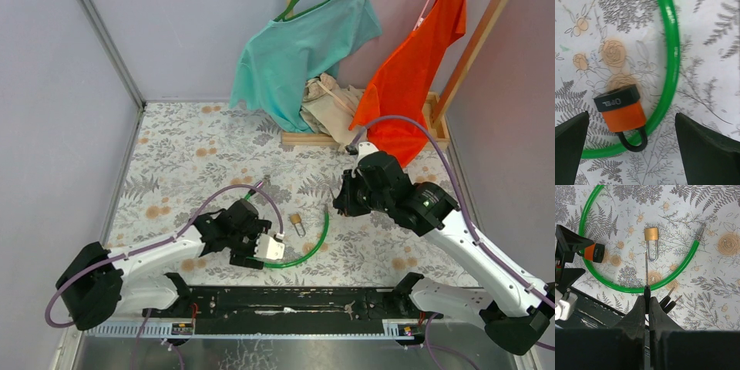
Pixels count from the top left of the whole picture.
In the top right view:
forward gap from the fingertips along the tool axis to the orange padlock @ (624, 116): 0.7 cm
